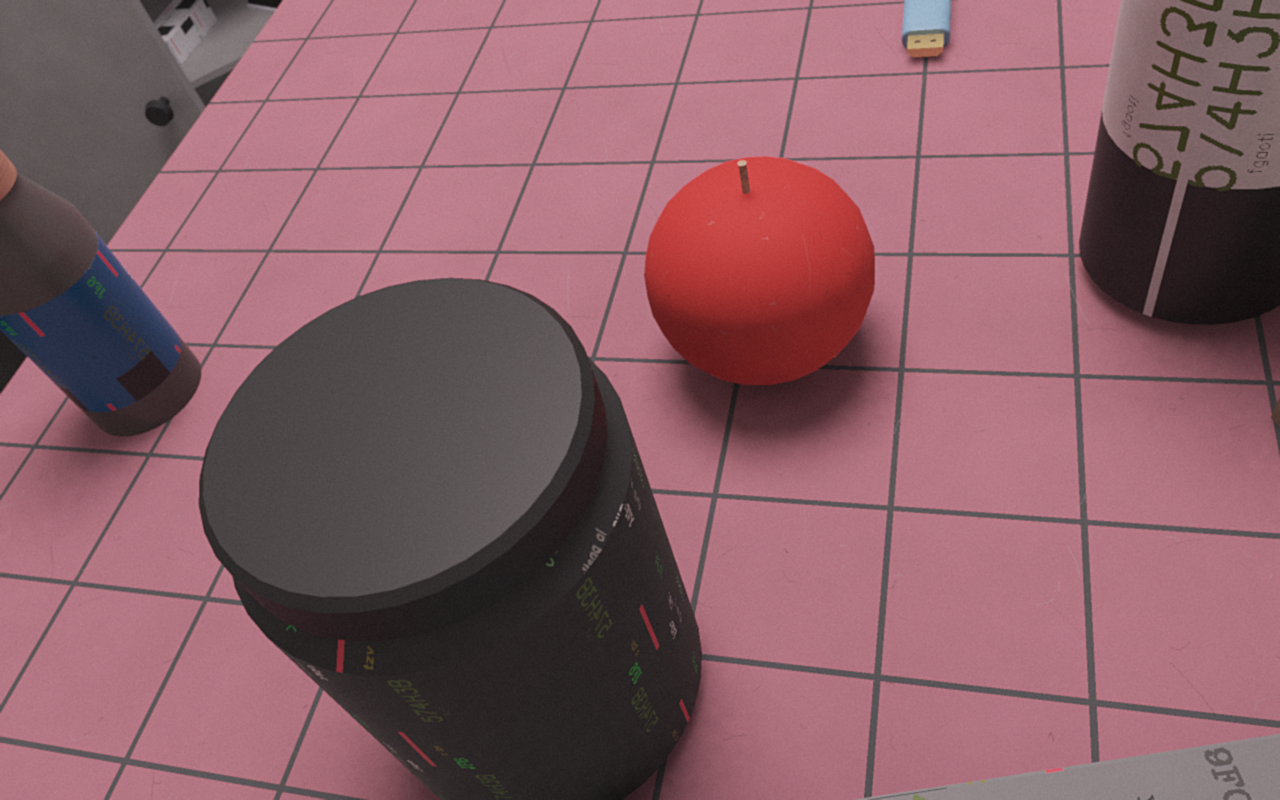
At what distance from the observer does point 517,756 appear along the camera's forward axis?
22.1cm

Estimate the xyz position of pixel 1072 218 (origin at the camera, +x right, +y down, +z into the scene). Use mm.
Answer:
(148, -62, 357)

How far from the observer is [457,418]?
0.640ft

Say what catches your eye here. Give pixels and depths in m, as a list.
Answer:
- jar (459, 542): 0.178 m

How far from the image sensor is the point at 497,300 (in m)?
0.213

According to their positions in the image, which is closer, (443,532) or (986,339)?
(443,532)

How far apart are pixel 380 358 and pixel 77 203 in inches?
46.08

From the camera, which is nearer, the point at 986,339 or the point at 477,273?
the point at 986,339

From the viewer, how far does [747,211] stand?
0.295 meters

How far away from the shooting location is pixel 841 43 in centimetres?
44.5

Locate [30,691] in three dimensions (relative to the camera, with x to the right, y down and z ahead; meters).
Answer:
(-0.188, 0.090, 0.321)

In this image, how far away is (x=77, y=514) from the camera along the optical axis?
36.3cm

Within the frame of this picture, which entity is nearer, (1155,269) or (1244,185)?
(1244,185)

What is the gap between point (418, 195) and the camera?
1.436ft

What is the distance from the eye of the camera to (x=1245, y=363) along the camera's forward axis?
12.11 inches

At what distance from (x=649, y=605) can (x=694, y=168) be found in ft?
0.768

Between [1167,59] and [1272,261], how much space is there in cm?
7.3

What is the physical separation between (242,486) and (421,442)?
3.5 cm
